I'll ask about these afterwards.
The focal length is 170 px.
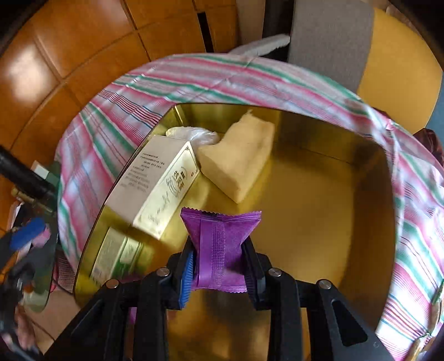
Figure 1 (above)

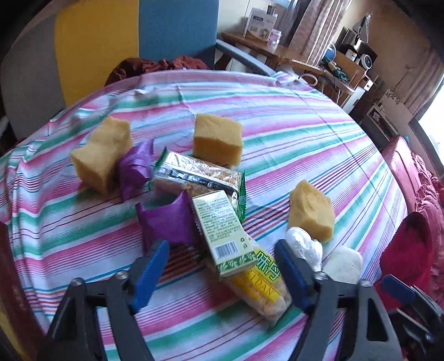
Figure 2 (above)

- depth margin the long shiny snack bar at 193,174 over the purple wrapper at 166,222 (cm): 4.1
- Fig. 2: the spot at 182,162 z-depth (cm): 18.4
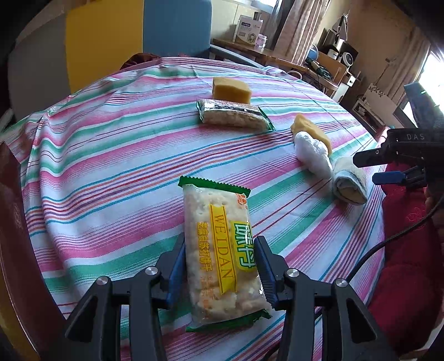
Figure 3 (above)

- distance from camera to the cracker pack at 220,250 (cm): 10.2
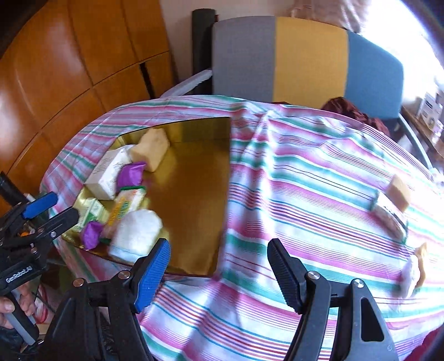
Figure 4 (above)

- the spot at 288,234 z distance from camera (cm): 20.5
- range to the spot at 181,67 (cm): 113.0
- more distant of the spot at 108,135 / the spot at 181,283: spot at 108,135
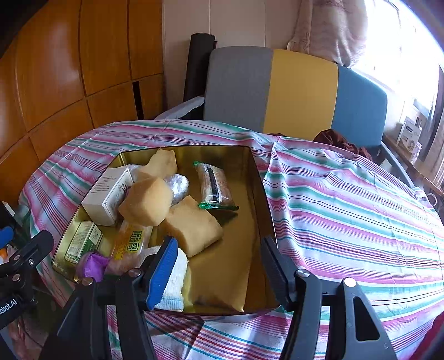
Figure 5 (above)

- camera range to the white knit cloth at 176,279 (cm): 14.8
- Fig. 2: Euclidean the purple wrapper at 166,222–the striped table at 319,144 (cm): 31.7
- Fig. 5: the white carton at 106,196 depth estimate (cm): 21.3
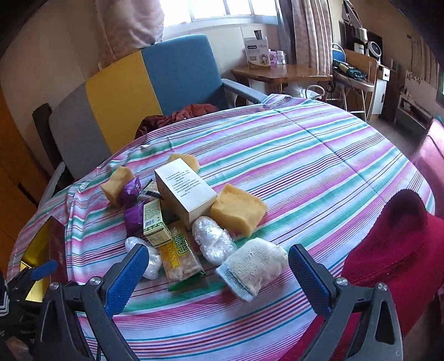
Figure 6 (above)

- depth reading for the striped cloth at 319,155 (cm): 31.0
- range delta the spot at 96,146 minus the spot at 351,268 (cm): 67.3
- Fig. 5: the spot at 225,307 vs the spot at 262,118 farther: spot at 262,118
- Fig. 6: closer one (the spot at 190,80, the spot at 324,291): spot at 324,291
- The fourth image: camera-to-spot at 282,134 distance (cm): 33.7
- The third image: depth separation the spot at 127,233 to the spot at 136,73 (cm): 13.6
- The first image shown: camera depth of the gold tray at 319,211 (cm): 15.8
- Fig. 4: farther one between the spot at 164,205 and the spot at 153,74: spot at 153,74
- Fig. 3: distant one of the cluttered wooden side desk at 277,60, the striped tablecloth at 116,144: cluttered wooden side desk
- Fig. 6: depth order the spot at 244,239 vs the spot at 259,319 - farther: spot at 244,239
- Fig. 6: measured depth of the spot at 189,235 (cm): 24.7
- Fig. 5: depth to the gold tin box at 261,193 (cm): 23.0
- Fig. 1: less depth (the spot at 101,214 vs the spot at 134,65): spot at 101,214
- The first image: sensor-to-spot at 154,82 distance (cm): 36.6
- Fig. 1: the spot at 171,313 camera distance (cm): 13.9
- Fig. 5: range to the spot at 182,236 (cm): 18.7
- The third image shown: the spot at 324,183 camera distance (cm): 19.7
